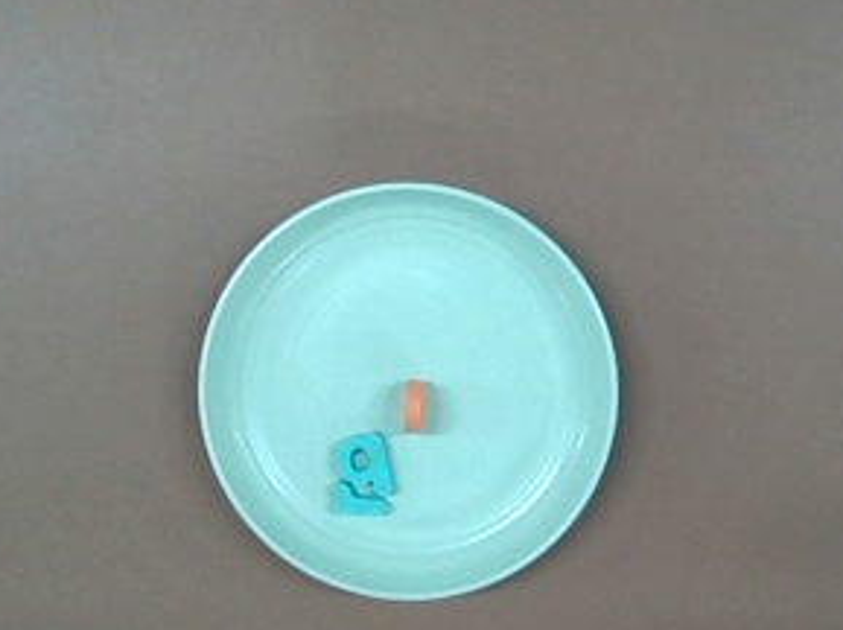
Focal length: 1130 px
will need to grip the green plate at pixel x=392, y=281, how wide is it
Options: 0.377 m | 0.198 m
0.198 m
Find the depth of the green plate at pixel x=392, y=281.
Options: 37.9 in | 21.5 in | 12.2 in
21.5 in
